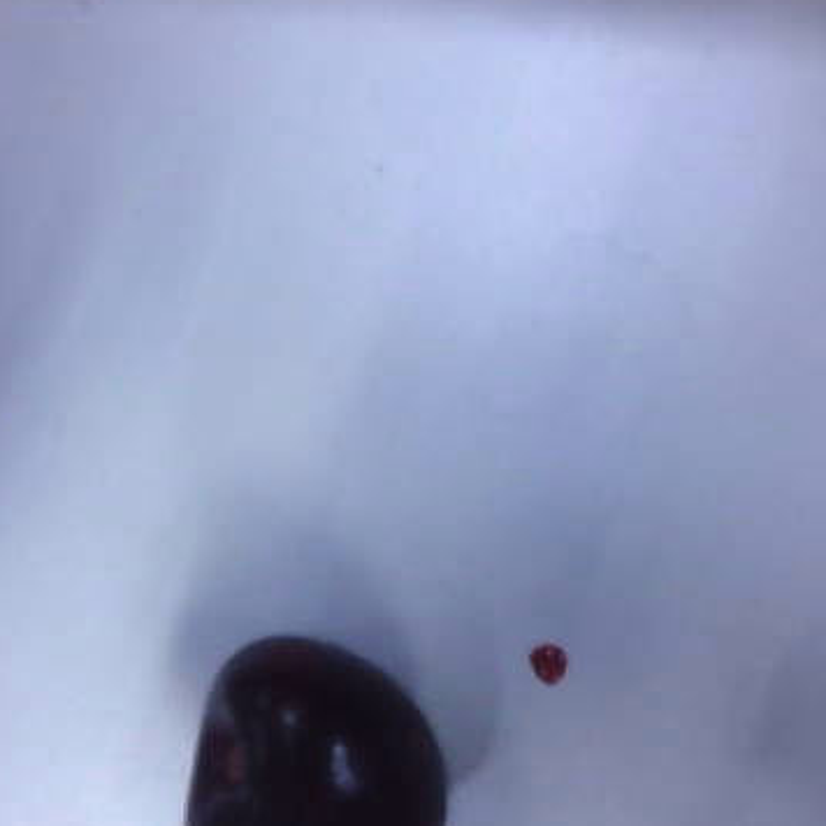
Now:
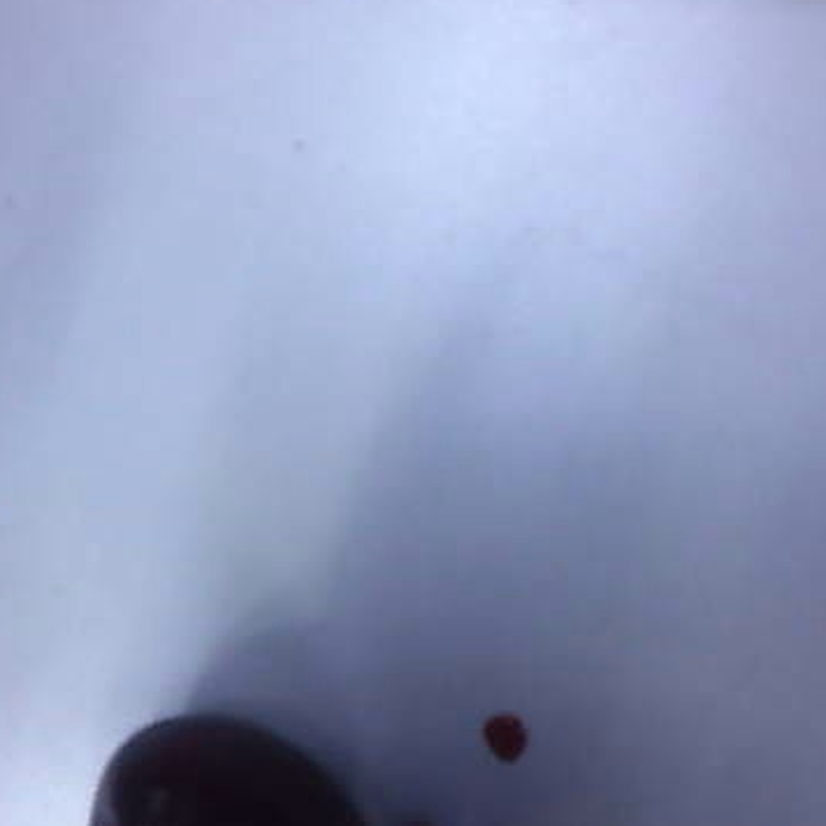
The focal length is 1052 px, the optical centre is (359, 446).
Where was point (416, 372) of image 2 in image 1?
[476, 356]
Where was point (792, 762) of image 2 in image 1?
[788, 681]
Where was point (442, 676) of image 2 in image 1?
[494, 611]
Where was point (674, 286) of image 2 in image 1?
[691, 286]
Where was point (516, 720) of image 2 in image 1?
[558, 650]
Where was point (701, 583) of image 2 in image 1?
[713, 532]
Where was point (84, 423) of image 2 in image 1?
[193, 398]
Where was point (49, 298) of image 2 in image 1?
[166, 293]
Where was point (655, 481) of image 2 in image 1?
[675, 447]
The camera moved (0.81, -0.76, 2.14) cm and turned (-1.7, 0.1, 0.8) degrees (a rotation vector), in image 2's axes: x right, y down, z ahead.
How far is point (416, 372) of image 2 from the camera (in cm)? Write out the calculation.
In image 1: (476, 356)
Lens distortion: small
Corrected for the turn = (476, 356) rotated by (1.7, -0.1, -0.8) degrees = (473, 323)
Shift in x = 473 − 416 = 57 px
Pixels from centre = 473 − 359 = 114 px
Depth = (focal length × move right − pixels from centre × move ahead) ÷ shift = (1052 × 0.81 − 114 × 2.14) ÷ 57 = (852.12 − 243.96) ÷ 57 = 608.16 ÷ 57 = 10.7 cm
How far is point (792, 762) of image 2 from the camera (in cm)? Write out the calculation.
In image 1: (788, 681)
Lens distortion: small
Corrected for the turn = (788, 681) rotated by (1.7, -0.1, -0.8) degrees = (786, 642)
Shift in y = 642 − 762 = -120 px
Pixels from centre = 642 − 446 = 196 px
Depth = (focal length × move down − pixels from centre × move ahead) ÷ shift = (1052 × (-0.76) − 196 × 2.14) ÷ (-120) = (-799.52 − 419.44) ÷ (-120) = -1218.96 ÷ (-120) = 10.2 cm
